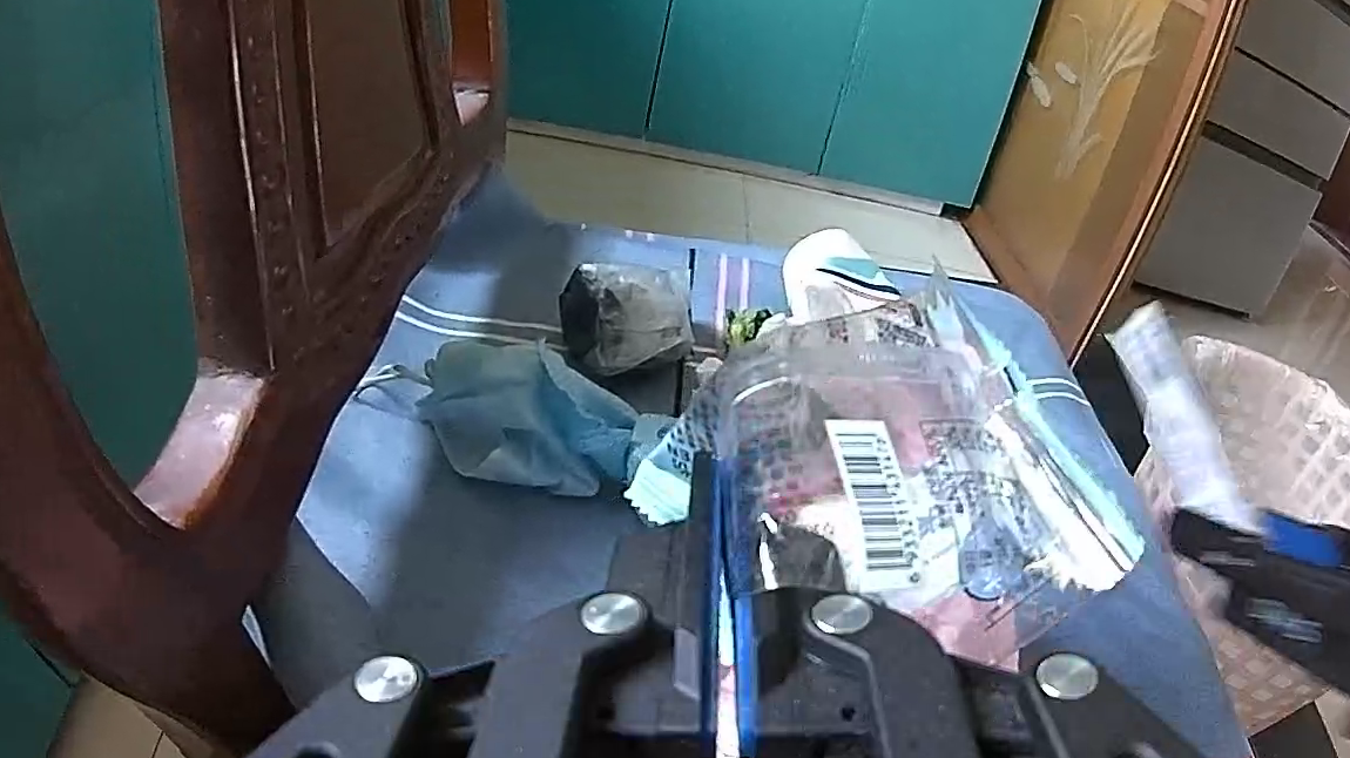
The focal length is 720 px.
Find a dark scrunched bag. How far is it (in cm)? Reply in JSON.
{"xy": [627, 309], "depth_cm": 35.1}
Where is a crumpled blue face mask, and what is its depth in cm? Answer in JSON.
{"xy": [515, 420], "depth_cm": 27.3}
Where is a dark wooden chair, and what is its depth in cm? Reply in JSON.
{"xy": [211, 126], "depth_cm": 15.9}
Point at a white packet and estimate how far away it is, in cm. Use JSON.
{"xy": [832, 262], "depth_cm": 42.2}
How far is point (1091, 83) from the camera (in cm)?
132.0
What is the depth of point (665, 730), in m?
0.067
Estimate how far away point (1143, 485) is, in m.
0.377
